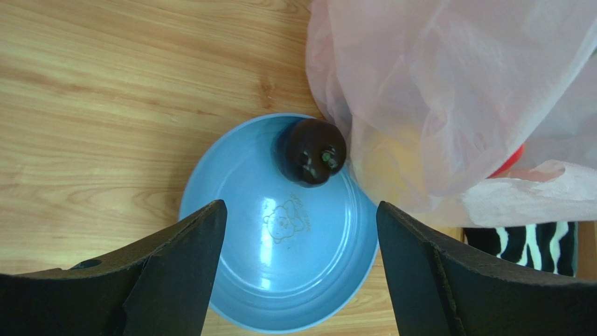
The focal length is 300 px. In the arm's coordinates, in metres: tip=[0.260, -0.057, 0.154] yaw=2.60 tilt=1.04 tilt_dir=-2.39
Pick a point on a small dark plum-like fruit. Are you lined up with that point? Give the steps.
Small dark plum-like fruit: at (313, 151)
Going straight down, the gripper lands at: (234, 205)
Gap right in the image ≈ 0.051 m
Gap up in the image ≈ 0.046 m
Image right, in the arm's axes = (cos(yaw), sin(yaw)) = (cos(2.60), sin(2.60)) = (-0.857, 0.516)
Image up, in the arm's axes = (-sin(yaw), cos(yaw)) = (-0.516, -0.857)
Move = gap right * image right + gap up * image up = 0.051 * (-0.857, 0.516) + 0.046 * (-0.516, -0.857) = (-0.067, -0.013) m
New position = tip + move = (0.260, -0.057) + (-0.067, -0.013) = (0.193, -0.070) m
Length of the move = sqrt((-0.067)^2 + (-0.013)^2) = 0.068 m
Lined up (within 0.02 m)? 0.068 >= 0.02, so no
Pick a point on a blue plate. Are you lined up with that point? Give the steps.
Blue plate: at (281, 280)
Going straight down, the gripper lands at: (234, 205)
Gap right in the image ≈ 0.050 m
Gap up in the image ≈ -0.073 m
Image right, in the arm's axes = (cos(yaw), sin(yaw)) = (cos(2.60), sin(2.60)) = (-0.857, 0.516)
Image up, in the arm's axes = (-sin(yaw), cos(yaw)) = (-0.516, -0.857)
Move = gap right * image right + gap up * image up = 0.050 * (-0.857, 0.516) + (-0.073) * (-0.516, -0.857) = (-0.005, 0.088) m
New position = tip + move = (0.260, -0.057) + (-0.005, 0.088) = (0.255, 0.031) m
Length of the move = sqrt((-0.005)^2 + 0.088^2) = 0.088 m
Lined up (within 0.02 m)? 0.088 >= 0.02, so no
